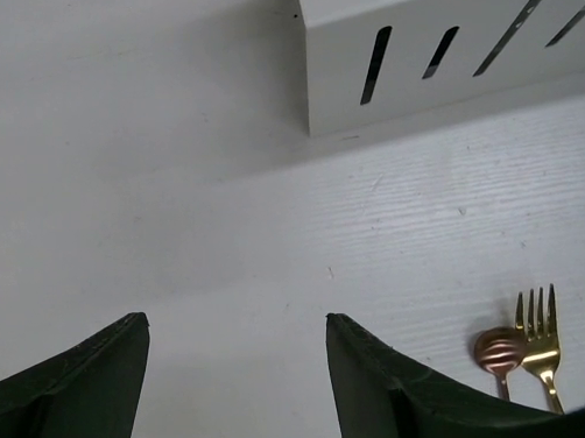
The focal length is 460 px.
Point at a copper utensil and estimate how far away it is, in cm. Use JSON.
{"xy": [542, 359], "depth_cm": 26.6}
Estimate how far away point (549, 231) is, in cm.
27.2
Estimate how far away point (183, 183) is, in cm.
30.6
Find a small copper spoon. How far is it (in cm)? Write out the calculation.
Position in the image: (500, 348)
Edge pixels: (473, 350), (517, 367)
Apparent span = √((517 - 473)² + (367 - 350)²) = 47 px
Real span ≈ 2.7 cm
Distance = focal length × real span / apparent span = 460 × 2.7 / 47 = 26.4 cm
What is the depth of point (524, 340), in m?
0.265
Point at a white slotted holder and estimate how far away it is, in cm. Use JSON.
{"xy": [345, 19], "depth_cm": 17.0}
